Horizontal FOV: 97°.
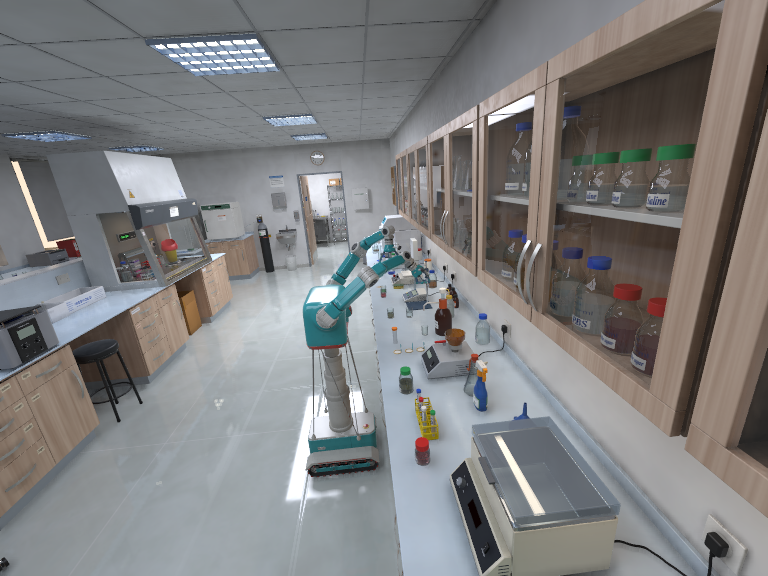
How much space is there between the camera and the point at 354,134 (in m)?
6.413

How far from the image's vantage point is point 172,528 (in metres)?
2.042

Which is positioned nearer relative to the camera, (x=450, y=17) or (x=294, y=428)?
(x=450, y=17)

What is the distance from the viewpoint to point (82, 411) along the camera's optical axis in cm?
269.9

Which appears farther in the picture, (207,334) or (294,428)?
(207,334)

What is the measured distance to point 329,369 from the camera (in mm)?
2123

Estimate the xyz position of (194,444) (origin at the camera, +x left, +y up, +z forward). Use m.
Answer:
(1.499, -1.238, 2.707)

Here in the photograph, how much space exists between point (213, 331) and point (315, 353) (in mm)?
1826

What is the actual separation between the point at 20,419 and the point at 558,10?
12.012 feet

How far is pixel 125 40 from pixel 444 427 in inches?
101.01

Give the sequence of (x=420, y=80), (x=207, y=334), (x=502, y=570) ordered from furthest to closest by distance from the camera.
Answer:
(x=207, y=334) → (x=420, y=80) → (x=502, y=570)

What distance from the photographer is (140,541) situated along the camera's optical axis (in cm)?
197.9

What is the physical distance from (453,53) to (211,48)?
1.589 m

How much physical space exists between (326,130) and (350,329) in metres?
3.369

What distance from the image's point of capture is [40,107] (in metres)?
3.017

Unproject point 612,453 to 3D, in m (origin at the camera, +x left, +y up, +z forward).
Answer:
(-0.775, -0.562, 1.161)

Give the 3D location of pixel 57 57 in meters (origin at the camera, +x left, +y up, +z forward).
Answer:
(1.900, 1.341, 1.991)

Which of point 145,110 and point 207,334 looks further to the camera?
point 207,334

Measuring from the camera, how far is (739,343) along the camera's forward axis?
1.369 feet

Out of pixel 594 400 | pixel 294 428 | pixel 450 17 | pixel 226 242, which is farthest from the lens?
pixel 226 242

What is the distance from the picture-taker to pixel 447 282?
10.641 feet

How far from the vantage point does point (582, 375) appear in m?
1.289

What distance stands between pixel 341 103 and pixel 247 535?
12.777 feet
